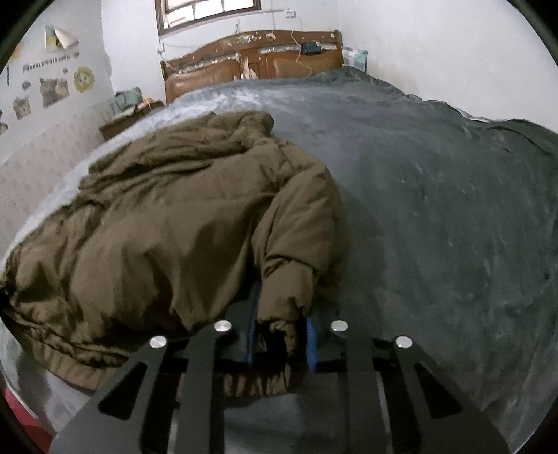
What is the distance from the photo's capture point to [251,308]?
0.090 meters

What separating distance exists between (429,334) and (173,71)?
8.233 feet

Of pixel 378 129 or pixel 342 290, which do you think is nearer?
pixel 342 290

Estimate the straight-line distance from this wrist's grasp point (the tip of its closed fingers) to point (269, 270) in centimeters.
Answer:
3.1

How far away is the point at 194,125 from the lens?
393 millimetres

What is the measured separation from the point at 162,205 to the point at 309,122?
1.500 feet

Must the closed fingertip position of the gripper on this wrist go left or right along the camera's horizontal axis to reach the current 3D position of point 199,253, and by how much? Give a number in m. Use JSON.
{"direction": "left", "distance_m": 0.047}

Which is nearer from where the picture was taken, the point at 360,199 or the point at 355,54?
the point at 360,199

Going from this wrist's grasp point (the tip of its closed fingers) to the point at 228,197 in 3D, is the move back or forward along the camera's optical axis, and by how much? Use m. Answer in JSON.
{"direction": "forward", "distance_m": 0.036}

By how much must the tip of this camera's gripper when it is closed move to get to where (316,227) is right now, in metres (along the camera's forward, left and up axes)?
(-0.014, -0.019, 0.039)

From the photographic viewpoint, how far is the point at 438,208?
0.201 m

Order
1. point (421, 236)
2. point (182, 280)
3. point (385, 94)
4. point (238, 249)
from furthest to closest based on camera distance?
point (385, 94), point (421, 236), point (238, 249), point (182, 280)

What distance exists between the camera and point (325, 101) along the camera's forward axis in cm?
67.1

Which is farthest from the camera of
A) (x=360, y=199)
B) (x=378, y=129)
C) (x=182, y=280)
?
(x=378, y=129)

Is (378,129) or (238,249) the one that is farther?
(378,129)

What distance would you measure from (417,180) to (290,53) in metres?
1.971

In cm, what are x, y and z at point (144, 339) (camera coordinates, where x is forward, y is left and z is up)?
(10.6, 8.8, -6.9)

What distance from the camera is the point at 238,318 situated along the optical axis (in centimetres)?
8.4

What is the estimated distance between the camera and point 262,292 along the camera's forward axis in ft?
0.318

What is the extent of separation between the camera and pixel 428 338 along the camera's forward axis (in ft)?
0.369

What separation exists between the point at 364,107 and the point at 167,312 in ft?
2.414

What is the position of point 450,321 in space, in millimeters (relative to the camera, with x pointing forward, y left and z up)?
(116, -133, -69)

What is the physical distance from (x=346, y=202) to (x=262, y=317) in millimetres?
174

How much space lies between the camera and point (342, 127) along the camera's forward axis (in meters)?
0.434

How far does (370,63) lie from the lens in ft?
3.624

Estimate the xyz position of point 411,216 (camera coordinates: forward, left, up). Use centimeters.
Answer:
(19.8, -14.0, 1.6)

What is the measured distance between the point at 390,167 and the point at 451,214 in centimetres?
11.6
